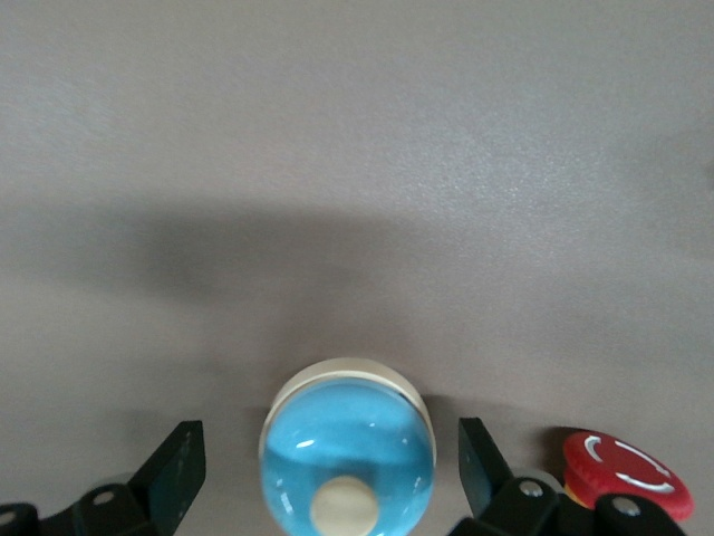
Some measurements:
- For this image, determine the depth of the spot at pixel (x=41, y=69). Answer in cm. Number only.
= 14.6
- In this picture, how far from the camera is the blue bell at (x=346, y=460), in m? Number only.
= 0.126
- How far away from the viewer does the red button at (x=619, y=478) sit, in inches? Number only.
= 5.3
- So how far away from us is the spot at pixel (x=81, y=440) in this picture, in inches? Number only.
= 6.4
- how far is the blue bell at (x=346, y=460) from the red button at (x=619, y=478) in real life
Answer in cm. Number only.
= 8.6
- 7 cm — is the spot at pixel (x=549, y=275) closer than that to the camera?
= no
